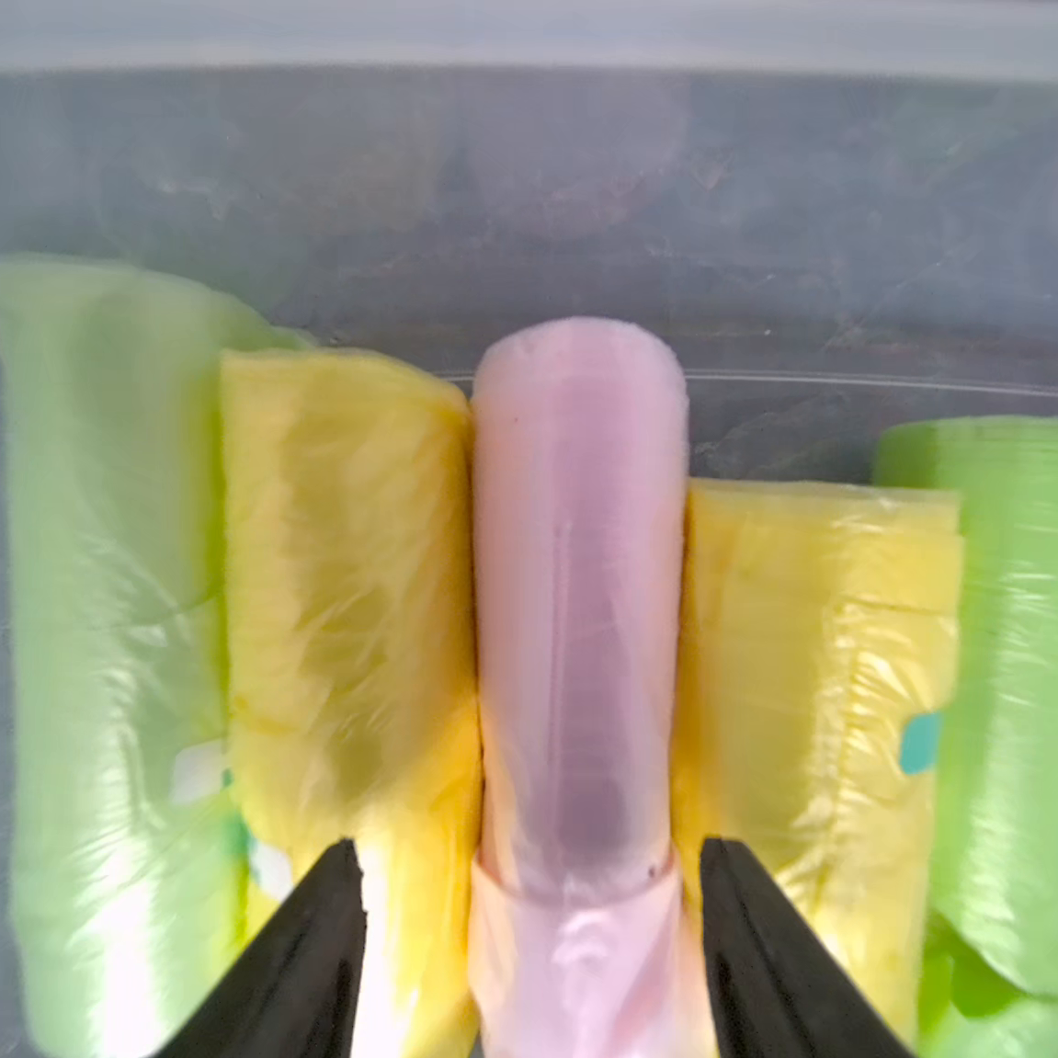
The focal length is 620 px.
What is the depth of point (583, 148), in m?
0.152
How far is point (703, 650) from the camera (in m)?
0.117
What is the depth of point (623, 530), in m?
0.114
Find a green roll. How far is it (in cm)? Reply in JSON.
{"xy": [1050, 476], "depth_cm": 11.6}
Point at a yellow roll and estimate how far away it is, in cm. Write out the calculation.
Location: (358, 752)
Edges: (231, 730), (477, 723)
Span in pixels = sqrt((477 - 231)**2 + (730 - 723)**2) = 246 px
True span ~ 4.5 cm
Distance = focal length * true span / span in pixels = 620 * 4.5 / 246 = 11.3 cm
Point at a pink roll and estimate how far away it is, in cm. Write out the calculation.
Location: (578, 944)
Edges: (481, 713), (671, 709)
Span in pixels = sqrt((671 - 481)**2 + (713 - 709)**2) = 190 px
True span ~ 3.6 cm
Distance = focal length * true span / span in pixels = 620 * 3.6 / 190 = 11.7 cm
